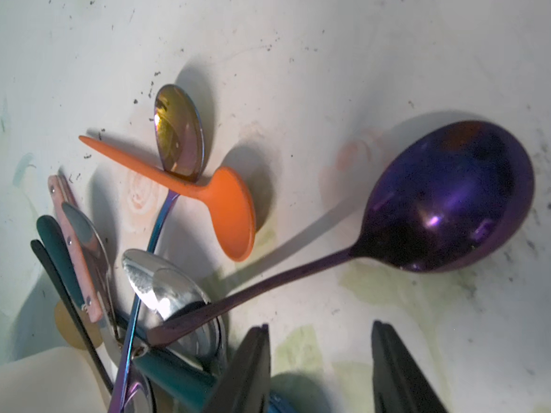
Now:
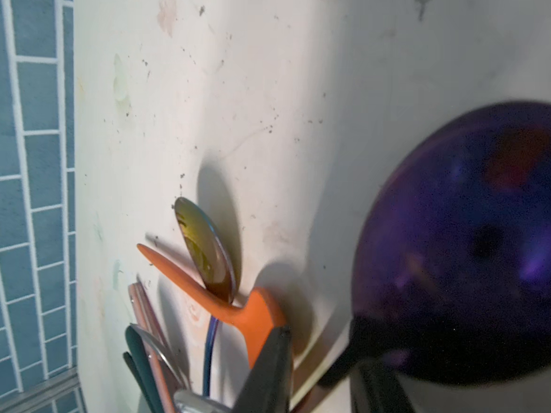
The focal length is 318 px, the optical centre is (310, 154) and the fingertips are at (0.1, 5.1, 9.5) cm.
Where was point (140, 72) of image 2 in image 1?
out of view
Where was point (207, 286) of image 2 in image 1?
[174, 166]
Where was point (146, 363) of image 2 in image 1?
[62, 249]
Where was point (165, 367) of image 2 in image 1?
[90, 251]
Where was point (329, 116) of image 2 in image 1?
[324, 47]
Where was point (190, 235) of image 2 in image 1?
[171, 118]
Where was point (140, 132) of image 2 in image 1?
[107, 23]
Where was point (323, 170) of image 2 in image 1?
[309, 85]
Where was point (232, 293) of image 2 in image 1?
[198, 174]
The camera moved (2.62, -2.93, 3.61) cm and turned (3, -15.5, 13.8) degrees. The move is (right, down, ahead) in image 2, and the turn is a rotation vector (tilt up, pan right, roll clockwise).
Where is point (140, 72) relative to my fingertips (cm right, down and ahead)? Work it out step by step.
Same point in image 1: out of view, so can't triangulate
Depth ≈ 21.0 cm
Right of the camera ≈ -11.3 cm
Down from the camera ≈ -5.1 cm
Offset = (right, down, depth) - fingertips = (-11.3, -5.1, 21.0) - (0.1, 5.1, 9.5) = (-11.4, -10.2, 11.5) cm
Would closing now pinch that exact spot? no
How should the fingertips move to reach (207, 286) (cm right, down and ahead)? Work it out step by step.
Same point in image 1: (174, 166)
Lens distortion: small, but non-square pixels can throw off triangulation
Depth ≈ 14.5 cm
Right of the camera ≈ -4.7 cm
Down from the camera ≈ 5.6 cm
Offset = (right, down, depth) - fingertips = (-4.7, 5.6, 14.5) - (0.1, 5.1, 9.5) = (-4.8, 0.5, 5.0) cm
Would closing now pinch that exact spot? no
